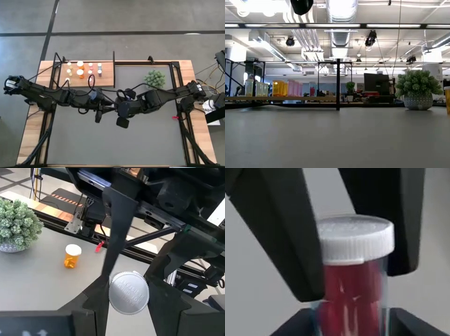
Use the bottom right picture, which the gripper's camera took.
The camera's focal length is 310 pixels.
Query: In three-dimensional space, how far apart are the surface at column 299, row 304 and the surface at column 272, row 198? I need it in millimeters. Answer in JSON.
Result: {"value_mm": 305}
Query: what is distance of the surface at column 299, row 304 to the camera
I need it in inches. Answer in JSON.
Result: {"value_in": 14.4}
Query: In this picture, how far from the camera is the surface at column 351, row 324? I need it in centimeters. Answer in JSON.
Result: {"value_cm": 8.9}
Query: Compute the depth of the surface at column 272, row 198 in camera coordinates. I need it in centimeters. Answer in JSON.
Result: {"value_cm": 7.0}
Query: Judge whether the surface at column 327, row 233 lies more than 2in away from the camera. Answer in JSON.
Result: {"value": true}
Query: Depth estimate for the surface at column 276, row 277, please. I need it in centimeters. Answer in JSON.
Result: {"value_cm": 37.5}
